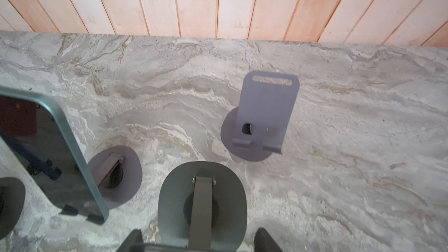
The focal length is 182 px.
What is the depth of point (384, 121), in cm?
27.3
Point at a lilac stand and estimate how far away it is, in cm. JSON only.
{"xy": [268, 106], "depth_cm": 20.4}
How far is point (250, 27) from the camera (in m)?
0.342
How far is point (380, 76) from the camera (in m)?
0.305
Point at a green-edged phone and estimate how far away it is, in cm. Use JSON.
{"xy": [42, 149], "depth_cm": 14.9}
